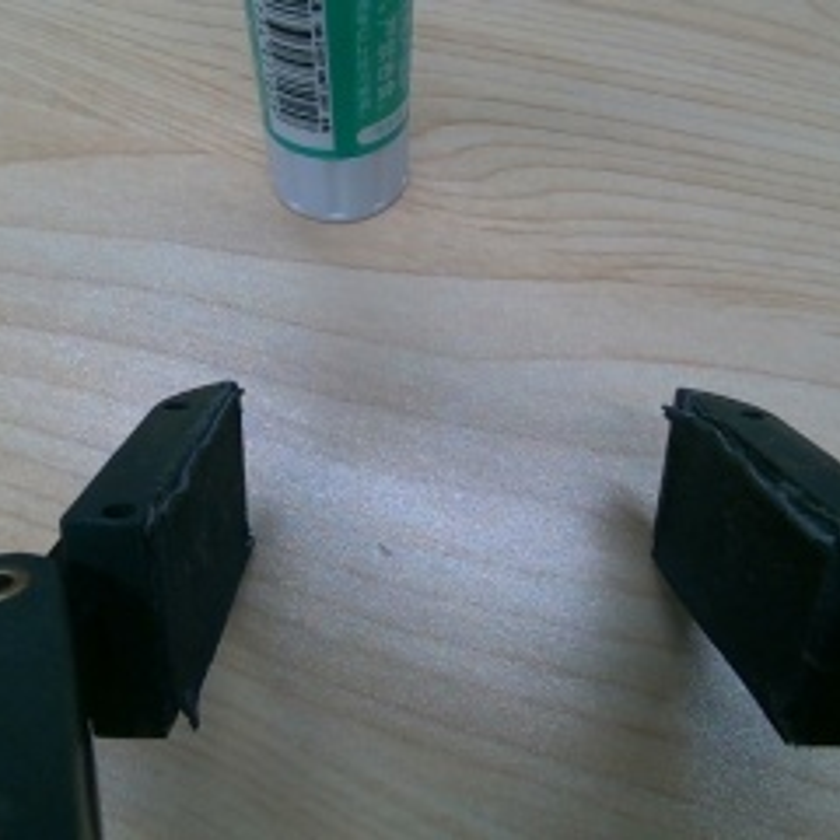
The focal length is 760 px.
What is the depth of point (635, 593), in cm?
10.5
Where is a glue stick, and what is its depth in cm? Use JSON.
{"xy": [334, 43], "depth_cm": 10.8}
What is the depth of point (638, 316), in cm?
12.8
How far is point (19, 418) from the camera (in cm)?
11.7
